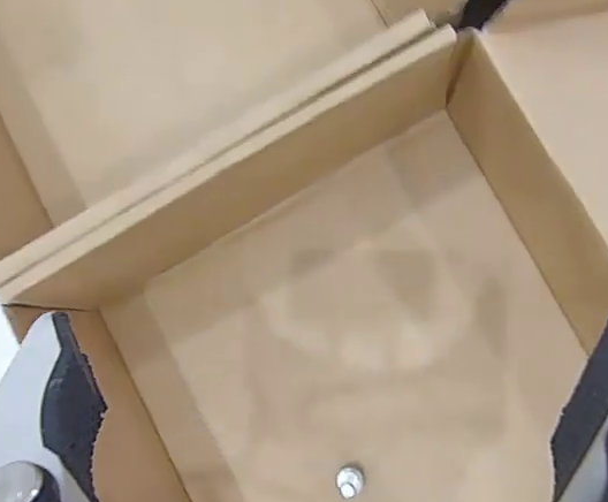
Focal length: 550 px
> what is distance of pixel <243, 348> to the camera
Roughly 27.4 cm.
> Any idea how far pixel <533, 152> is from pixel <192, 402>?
Looks like 19.3 cm.
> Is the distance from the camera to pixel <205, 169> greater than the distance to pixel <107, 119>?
No
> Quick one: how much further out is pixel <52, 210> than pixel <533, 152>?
Pixel <52, 210> is farther by 9.7 cm.
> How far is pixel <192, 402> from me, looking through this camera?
Maybe 27.5 cm.
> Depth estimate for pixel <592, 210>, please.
Looks like 18.8 cm.
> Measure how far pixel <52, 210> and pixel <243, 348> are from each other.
Just about 12.3 cm.
